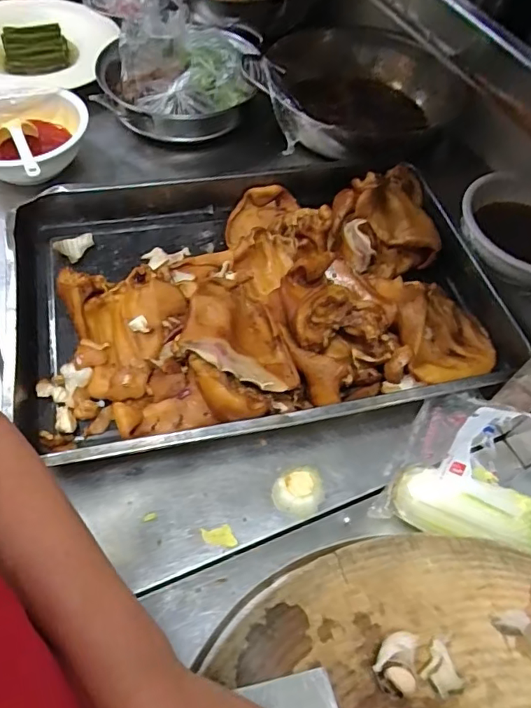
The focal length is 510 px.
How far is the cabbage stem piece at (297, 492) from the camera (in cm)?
52.4
